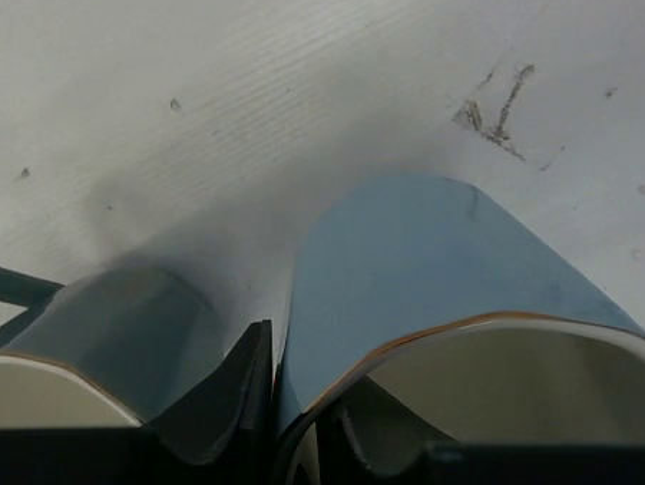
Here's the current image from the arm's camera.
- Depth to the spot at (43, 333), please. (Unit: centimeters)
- 16 centimeters
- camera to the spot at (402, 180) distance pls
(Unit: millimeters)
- 229 millimeters
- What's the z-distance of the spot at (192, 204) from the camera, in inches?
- 9 inches
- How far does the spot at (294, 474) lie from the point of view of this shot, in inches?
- 4 inches
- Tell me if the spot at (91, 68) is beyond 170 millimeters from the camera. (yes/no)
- yes
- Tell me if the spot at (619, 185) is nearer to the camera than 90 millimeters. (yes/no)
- no
